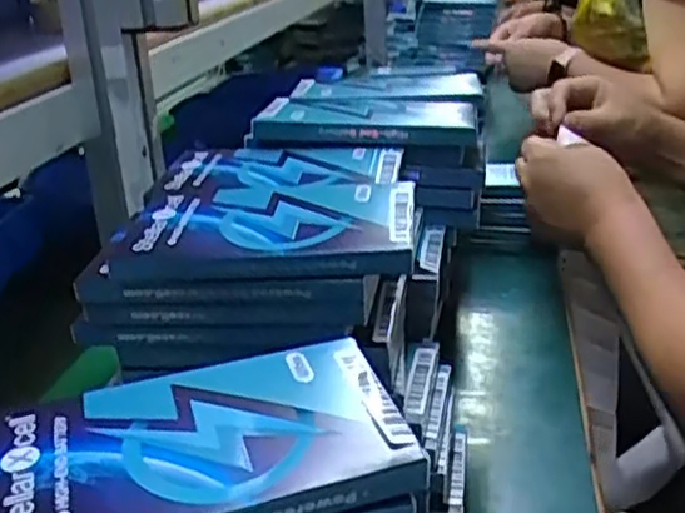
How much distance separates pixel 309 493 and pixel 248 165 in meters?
0.26

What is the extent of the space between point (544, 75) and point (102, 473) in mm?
1003

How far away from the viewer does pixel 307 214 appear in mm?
388

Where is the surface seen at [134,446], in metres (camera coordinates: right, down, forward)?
(-0.066, 0.060, 0.269)

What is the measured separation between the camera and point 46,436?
27.6 centimetres

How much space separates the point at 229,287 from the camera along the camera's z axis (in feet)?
1.22

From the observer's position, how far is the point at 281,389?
294 mm

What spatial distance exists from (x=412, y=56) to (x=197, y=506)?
1.40 metres

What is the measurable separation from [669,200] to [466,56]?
0.41 meters

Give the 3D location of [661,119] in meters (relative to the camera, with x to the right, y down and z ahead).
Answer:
(0.283, -0.122, 0.734)

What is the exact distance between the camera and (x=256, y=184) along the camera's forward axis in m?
0.44

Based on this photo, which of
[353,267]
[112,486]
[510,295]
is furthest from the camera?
[510,295]

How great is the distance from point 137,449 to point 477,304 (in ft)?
1.58

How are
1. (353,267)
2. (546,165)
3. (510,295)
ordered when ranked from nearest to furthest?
(353,267)
(546,165)
(510,295)

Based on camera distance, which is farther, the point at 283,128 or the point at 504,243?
the point at 504,243

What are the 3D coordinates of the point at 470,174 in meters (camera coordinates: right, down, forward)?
(0.077, -0.050, 0.505)

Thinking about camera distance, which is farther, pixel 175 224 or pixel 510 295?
pixel 510 295

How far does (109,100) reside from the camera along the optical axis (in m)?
0.55

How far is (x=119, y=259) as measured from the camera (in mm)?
372

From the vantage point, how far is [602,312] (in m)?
0.78

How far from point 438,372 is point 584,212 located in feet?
0.77

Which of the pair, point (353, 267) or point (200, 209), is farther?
point (200, 209)

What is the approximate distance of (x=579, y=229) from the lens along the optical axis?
0.64 meters
